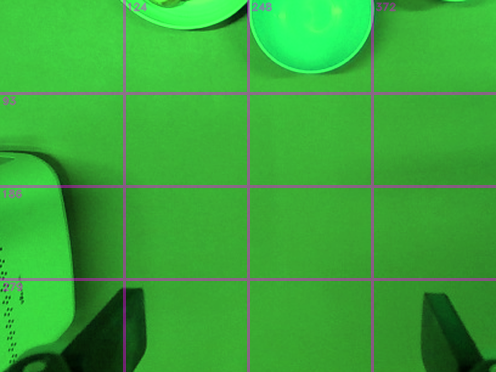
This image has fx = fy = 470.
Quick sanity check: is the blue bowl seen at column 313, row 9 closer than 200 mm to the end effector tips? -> no
